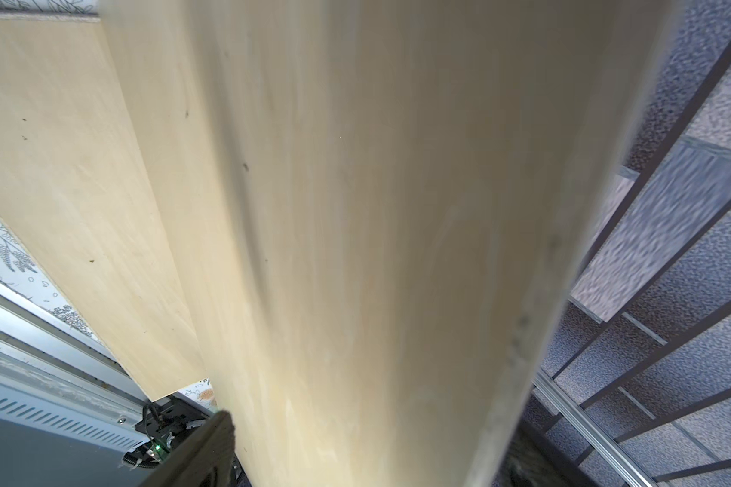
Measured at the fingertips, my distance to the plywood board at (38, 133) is 0.301 metres.
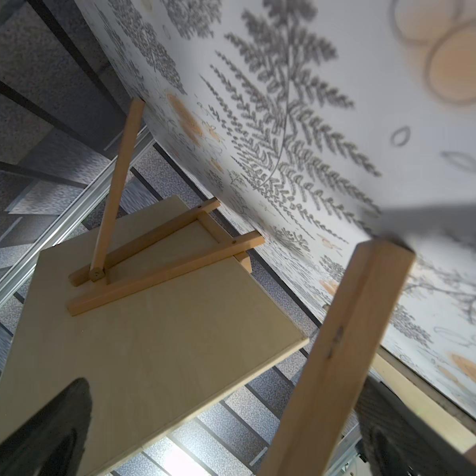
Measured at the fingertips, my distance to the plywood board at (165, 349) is 0.194 metres.
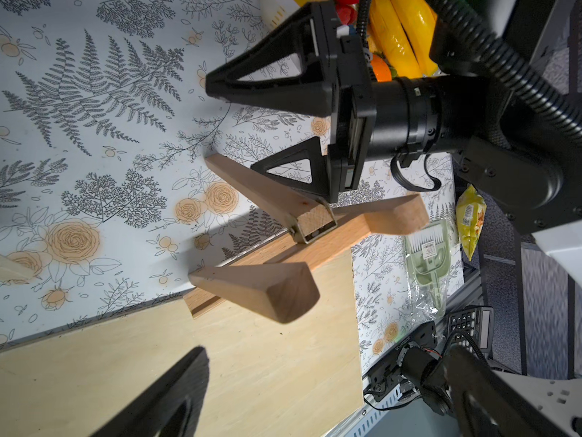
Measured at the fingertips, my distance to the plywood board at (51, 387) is 0.331 metres.
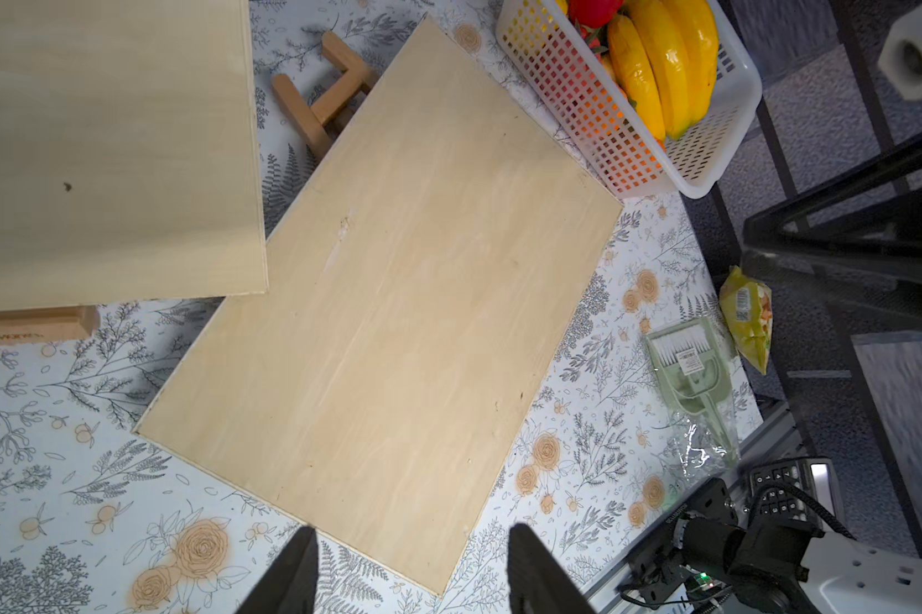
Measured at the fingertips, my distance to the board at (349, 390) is 0.237 metres.
